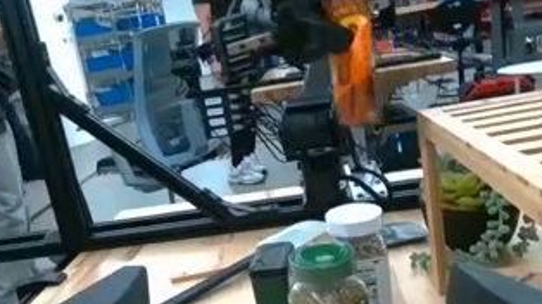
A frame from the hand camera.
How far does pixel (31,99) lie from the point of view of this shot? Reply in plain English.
Close to 73.5 centimeters.

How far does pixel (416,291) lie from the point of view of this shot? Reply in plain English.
Close to 51.8 centimeters.

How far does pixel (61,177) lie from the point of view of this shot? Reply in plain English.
Close to 76.3 centimeters.

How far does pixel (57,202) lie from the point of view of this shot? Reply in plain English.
Close to 77.2 centimeters.

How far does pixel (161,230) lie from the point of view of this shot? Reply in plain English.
Close to 77.1 centimeters.

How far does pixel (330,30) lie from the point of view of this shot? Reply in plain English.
Close to 49.2 centimeters.

